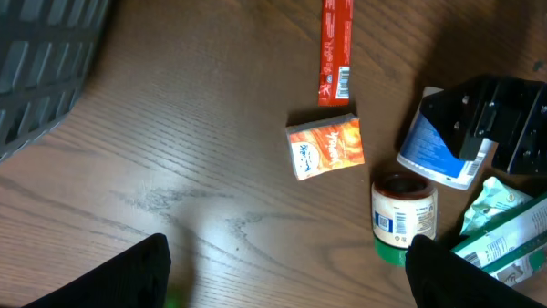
<question>How far off is the orange packet at (x=325, y=140) from the hand's fingertips? A rough figure will do. Write numbers in words.</question>
<answer>Two hundred five millimetres</answer>
